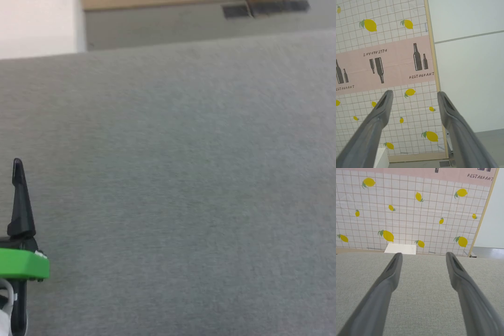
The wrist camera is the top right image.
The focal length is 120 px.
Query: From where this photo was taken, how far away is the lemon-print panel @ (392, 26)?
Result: 75.7 cm or so.
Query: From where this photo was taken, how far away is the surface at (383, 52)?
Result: 78.3 cm or so.
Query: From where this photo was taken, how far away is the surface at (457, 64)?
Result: 95.7 cm or so.
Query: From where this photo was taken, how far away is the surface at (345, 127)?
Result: 87.2 cm or so.
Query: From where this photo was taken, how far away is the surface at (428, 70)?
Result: 78.8 cm or so.
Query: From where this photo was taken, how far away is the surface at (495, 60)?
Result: 94.5 cm or so.
